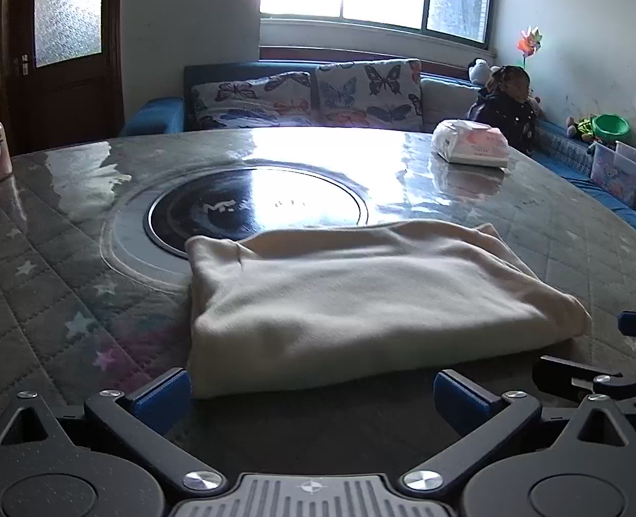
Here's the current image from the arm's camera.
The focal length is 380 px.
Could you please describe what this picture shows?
The picture shows a robot gripper in front of a folded cream cloth on a table, with a round black panel and a white and pink pack further back, and a blue sofa with butterfly cushions near a window in a living room.

What's the camera depth reading for the point at (415, 431)? I need it in m.
0.184

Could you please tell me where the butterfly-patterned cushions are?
The butterfly-patterned cushions are on the blue sofa, below the window.

